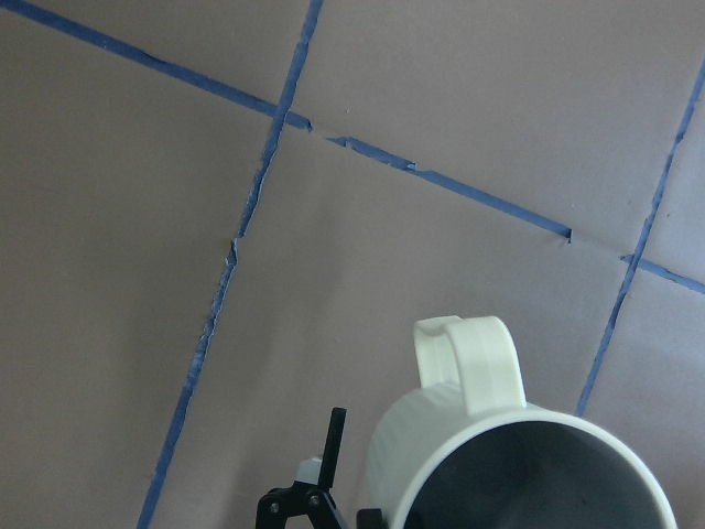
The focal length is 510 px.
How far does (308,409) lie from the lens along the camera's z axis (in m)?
0.45

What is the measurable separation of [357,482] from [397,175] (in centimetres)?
28.4

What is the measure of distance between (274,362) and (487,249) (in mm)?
222

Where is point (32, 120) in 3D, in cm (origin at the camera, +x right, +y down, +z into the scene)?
(-22.8, -10.4, 36.2)

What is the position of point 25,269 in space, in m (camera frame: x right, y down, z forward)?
(-0.239, 0.002, 0.374)

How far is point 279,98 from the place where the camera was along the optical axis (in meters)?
0.41

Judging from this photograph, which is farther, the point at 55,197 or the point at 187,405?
the point at 187,405

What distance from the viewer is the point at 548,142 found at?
48.9cm

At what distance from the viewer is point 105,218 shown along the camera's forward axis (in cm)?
38.5

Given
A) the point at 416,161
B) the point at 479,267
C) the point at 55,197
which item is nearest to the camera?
the point at 55,197

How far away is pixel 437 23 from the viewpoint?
0.44 metres

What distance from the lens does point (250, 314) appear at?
0.43 meters

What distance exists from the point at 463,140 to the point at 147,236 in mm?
282

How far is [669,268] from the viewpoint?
1.820 ft

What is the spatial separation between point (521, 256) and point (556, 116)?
0.14m

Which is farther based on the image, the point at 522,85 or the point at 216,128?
the point at 522,85

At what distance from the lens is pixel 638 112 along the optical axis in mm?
515

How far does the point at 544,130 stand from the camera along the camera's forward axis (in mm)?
486

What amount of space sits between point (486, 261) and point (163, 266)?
28.8cm

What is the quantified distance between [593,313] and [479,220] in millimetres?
168

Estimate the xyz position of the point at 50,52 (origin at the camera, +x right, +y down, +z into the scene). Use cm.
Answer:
(-21.4, -15.2, 36.0)

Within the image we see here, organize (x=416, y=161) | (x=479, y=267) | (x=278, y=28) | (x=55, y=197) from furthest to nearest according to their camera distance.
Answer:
1. (x=479, y=267)
2. (x=416, y=161)
3. (x=278, y=28)
4. (x=55, y=197)
